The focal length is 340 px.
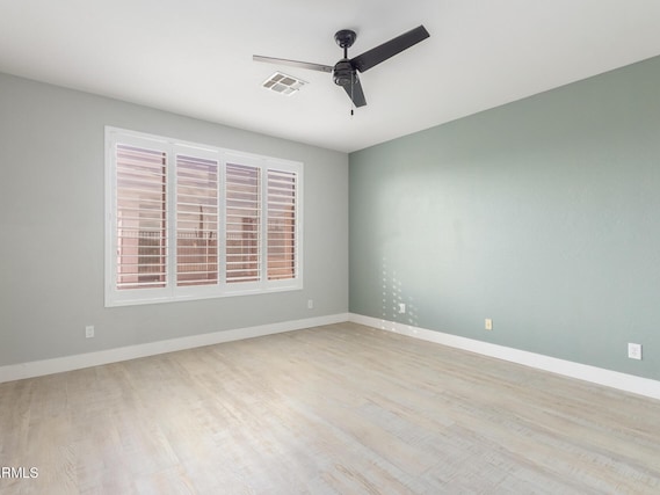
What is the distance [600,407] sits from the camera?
105 inches

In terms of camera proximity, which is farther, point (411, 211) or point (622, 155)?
point (411, 211)

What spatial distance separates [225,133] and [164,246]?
167cm

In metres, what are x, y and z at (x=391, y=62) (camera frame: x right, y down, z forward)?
(0.53, -1.59, 2.92)

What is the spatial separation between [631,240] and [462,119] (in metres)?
2.19

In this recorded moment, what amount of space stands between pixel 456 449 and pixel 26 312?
12.7ft

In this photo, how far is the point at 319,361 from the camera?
147 inches

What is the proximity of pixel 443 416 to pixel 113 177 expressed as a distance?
3920 mm

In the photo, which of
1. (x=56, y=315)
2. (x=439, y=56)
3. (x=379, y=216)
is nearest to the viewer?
(x=439, y=56)

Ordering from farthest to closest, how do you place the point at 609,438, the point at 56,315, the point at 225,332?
1. the point at 225,332
2. the point at 56,315
3. the point at 609,438

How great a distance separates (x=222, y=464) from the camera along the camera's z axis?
193 cm

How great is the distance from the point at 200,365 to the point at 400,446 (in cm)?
230

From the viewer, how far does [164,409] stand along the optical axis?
8.50ft

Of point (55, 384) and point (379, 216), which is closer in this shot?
point (55, 384)

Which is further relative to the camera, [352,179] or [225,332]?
[352,179]

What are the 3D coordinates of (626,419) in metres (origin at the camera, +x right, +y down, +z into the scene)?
(2.16, 1.25, 2.49)

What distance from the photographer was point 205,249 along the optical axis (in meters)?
4.30

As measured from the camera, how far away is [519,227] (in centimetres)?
372

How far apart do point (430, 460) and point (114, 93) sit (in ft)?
14.1

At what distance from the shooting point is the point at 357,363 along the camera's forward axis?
3667 millimetres

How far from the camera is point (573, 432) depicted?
229 cm

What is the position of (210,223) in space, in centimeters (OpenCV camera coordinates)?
(-153, -31, 434)

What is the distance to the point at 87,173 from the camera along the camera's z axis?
3.50 metres
